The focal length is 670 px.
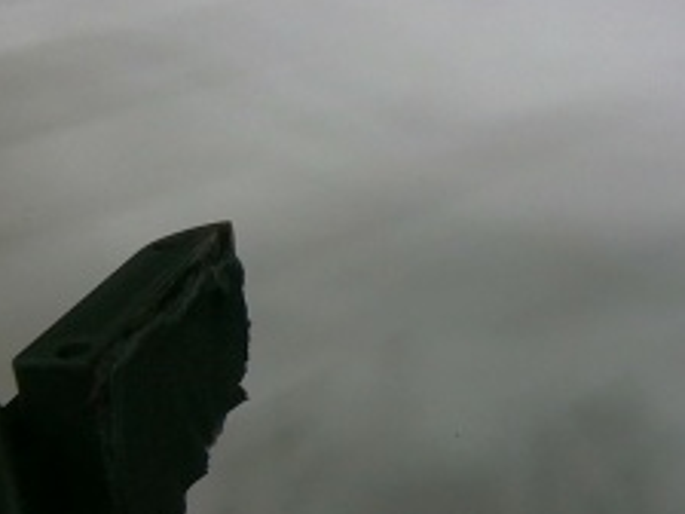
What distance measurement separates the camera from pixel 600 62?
0.32 meters

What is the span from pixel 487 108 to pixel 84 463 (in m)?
0.25

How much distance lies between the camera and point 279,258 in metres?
0.23

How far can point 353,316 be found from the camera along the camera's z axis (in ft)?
0.68

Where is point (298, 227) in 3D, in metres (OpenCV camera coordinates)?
(-0.015, -0.010, 0.237)

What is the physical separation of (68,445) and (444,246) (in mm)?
170

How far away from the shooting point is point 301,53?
12.83 inches

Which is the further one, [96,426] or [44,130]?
[44,130]

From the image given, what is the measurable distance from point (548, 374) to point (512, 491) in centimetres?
3.9

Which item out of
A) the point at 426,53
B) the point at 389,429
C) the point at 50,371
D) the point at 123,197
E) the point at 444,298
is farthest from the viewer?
the point at 426,53

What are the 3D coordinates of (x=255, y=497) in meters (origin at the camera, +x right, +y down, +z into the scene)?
(-0.021, 0.059, 0.168)

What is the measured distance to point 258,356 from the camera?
0.20 meters

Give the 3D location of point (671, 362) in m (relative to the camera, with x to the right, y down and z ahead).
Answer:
(0.098, 0.032, 0.187)

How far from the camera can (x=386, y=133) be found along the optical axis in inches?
10.84

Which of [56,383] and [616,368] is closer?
[56,383]

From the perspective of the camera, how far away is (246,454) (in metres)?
0.18

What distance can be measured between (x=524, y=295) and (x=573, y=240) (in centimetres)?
3.3

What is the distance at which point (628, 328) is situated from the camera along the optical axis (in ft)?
0.65

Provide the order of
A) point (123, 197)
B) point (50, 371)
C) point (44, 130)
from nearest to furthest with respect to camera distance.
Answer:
point (50, 371) → point (123, 197) → point (44, 130)

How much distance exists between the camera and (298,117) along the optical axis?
286mm

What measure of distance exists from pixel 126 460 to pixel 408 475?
109 millimetres

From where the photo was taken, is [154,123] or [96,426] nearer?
[96,426]

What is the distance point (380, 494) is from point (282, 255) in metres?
0.09
